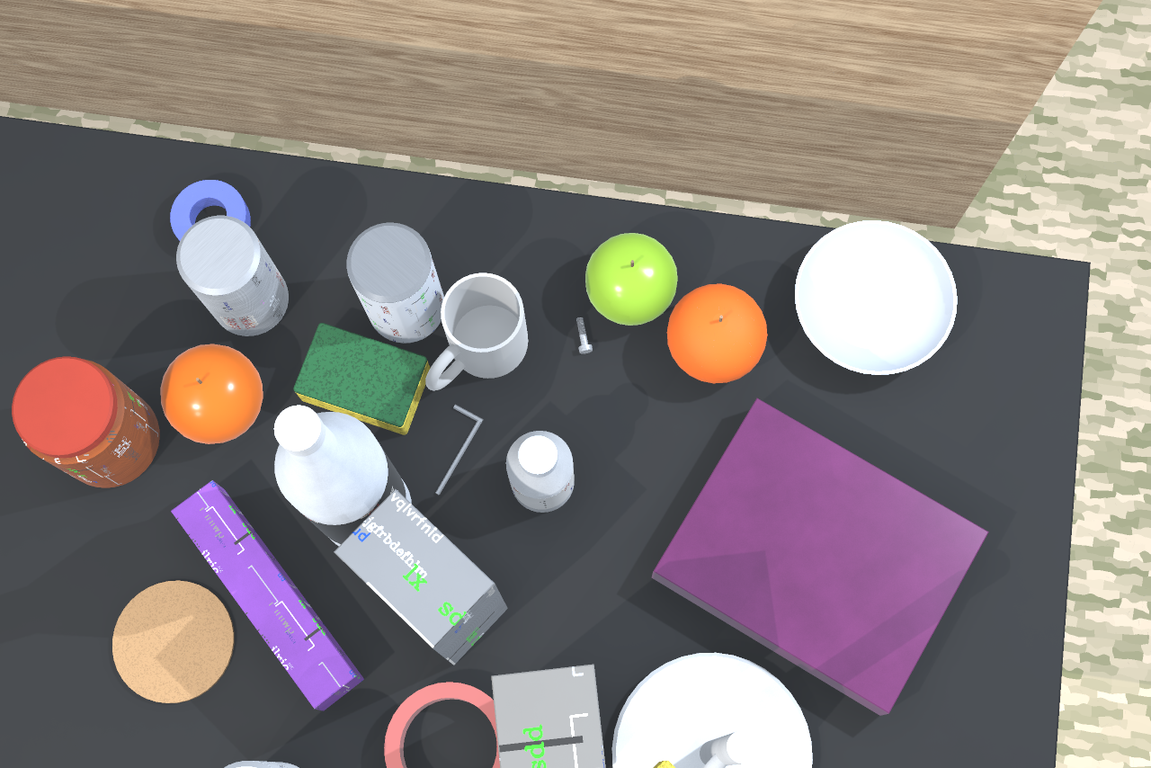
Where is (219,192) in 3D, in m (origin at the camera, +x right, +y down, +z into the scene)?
(-0.305, -0.165, 1.326)

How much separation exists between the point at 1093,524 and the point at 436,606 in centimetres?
113.6

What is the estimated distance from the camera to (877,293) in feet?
4.30

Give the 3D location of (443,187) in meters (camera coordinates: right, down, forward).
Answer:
(-0.115, -0.171, 1.344)

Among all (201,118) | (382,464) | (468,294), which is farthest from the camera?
(201,118)

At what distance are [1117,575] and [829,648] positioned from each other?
0.87 m

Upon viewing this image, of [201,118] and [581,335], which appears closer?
[581,335]

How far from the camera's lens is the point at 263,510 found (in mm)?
1276

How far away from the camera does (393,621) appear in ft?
4.11

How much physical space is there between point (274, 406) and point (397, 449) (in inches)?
4.38

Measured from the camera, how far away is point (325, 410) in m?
1.30

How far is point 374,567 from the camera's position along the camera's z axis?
3.593 feet

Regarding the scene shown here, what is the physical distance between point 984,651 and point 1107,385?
0.85 m

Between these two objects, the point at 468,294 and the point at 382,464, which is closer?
the point at 382,464

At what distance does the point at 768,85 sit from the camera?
5.635ft

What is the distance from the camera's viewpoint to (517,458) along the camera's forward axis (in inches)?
46.92

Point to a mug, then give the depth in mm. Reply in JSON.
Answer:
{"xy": [480, 325], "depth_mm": 1308}

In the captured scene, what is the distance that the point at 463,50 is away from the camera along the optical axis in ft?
5.73

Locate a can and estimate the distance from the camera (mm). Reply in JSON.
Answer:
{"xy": [396, 281], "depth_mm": 1195}
